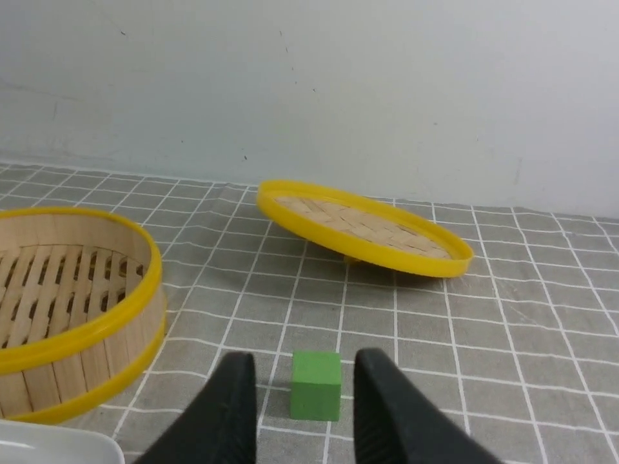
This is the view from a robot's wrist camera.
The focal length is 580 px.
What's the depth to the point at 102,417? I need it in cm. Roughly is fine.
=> 40
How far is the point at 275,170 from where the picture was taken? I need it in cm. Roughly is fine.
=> 76
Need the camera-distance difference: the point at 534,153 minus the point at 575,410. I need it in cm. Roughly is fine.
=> 27
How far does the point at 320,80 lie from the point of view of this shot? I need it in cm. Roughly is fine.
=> 70
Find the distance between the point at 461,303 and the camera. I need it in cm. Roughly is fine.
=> 55
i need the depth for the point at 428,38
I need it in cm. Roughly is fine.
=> 66
